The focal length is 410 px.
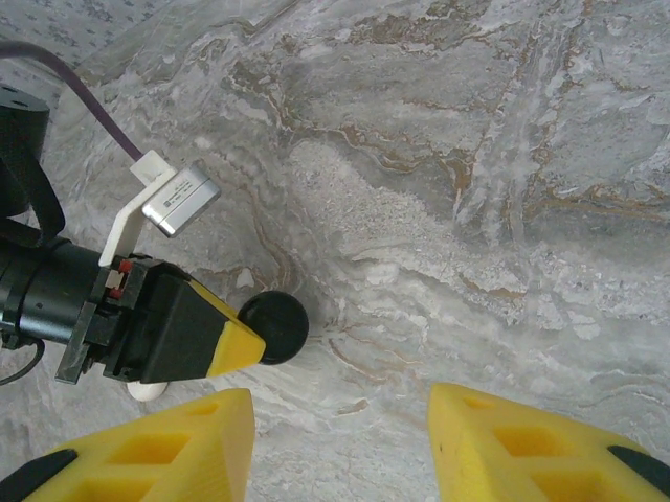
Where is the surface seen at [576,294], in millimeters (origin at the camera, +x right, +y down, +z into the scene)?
(129, 23, 218)

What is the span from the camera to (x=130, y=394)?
41.1cm

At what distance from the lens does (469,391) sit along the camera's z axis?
0.278 feet

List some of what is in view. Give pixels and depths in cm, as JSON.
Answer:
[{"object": "case", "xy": [148, 392], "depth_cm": 37.1}]

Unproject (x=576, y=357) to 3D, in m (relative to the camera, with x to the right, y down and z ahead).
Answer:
(0.125, 0.055, 0.211)

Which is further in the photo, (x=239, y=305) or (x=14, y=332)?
(x=239, y=305)

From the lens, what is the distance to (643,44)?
0.749ft

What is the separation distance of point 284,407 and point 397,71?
0.896ft

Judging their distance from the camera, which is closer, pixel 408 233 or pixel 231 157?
pixel 408 233

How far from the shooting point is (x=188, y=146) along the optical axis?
45.9 cm

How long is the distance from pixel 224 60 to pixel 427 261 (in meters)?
0.350

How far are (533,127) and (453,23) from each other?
11.1 centimetres

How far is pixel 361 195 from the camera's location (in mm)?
311

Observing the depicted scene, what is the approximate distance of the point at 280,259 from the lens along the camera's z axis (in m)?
0.342

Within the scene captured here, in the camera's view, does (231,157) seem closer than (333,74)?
No

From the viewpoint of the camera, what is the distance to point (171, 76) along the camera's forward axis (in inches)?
20.56

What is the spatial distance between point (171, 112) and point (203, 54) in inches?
3.14

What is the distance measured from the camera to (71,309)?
21.4cm
